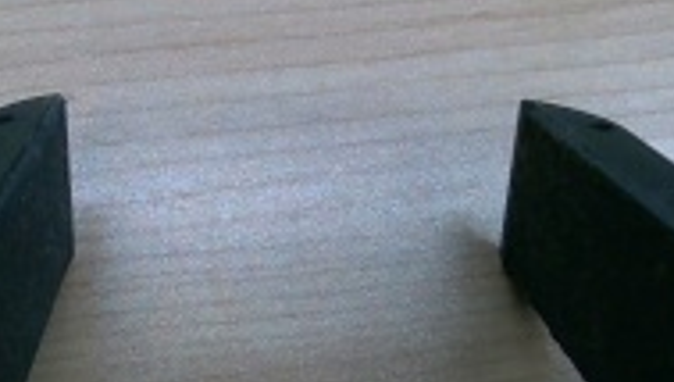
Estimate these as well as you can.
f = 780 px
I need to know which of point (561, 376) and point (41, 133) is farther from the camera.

point (561, 376)

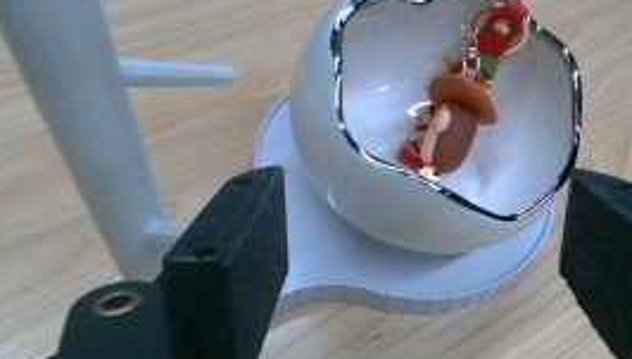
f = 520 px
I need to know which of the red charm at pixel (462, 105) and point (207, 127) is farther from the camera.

point (207, 127)

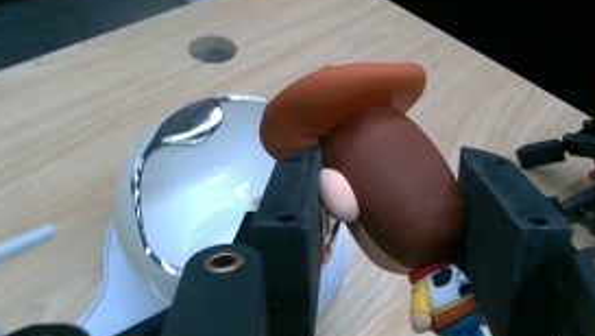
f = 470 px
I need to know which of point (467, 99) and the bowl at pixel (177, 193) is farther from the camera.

point (467, 99)

